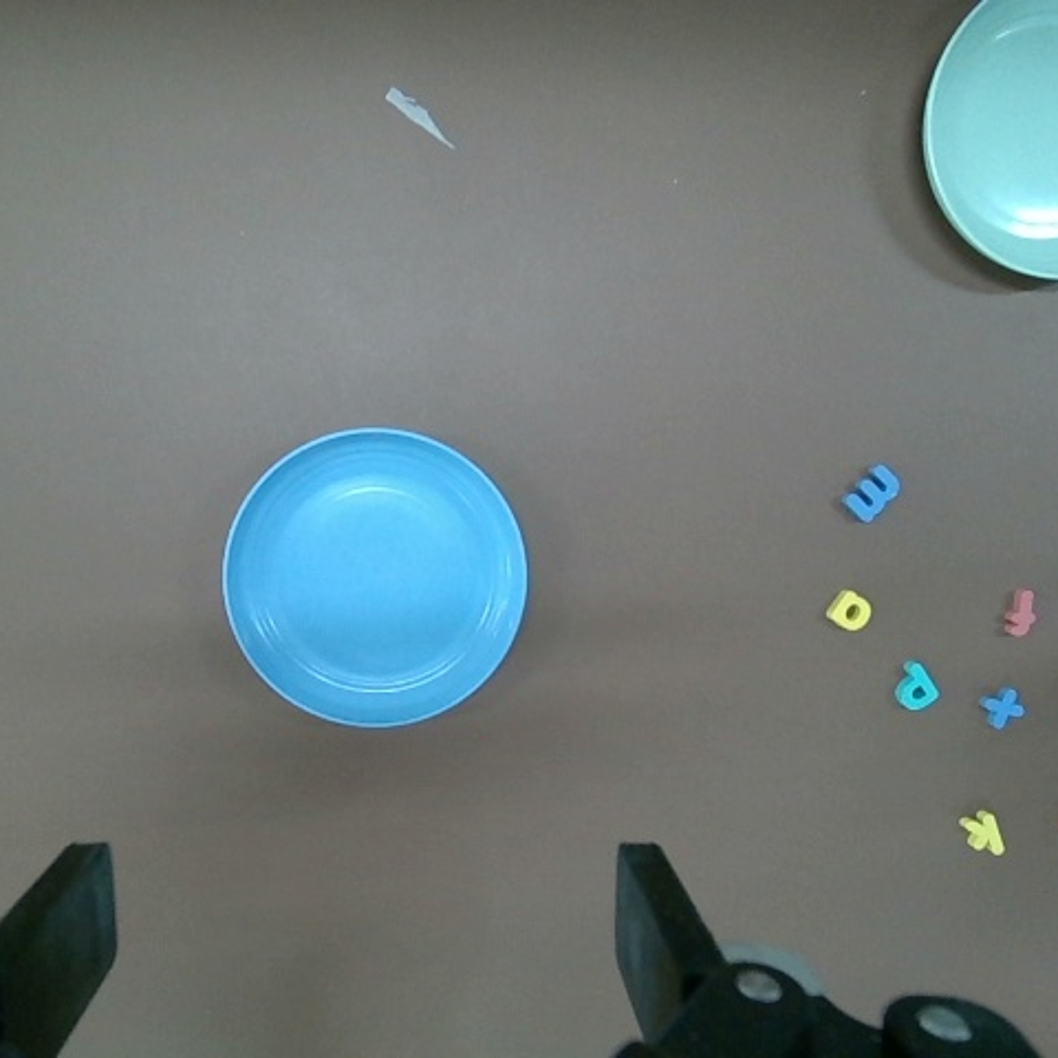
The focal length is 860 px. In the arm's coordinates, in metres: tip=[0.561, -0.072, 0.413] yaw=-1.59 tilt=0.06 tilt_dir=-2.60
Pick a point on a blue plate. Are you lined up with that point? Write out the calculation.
Blue plate: pixel (373, 560)
Spot straight below the gripper: (386, 546)
Error right in the picture ≈ -0.009 m
Error up in the picture ≈ -0.010 m
Picture right, in the arm's axes = (cos(yaw), sin(yaw)) = (cos(-1.59), sin(-1.59)) = (-0.019, -1.000)
Picture up, in the arm's axes = (-sin(yaw), cos(yaw)) = (1.000, -0.019)
Move = error right × picture right + error up × picture up = -0.009 × (-0.019, -1.000) + (-0.010) × (1.000, -0.019) = (-0.010, 0.009) m
New position = tip + move = (0.561, -0.072) + (-0.010, 0.009) = (0.551, -0.063) m
Length of the move = √((-0.010)² + 0.009²) = 0.013 m
Lined up (within 0.02 m)? 0.013 < 0.02, so yes
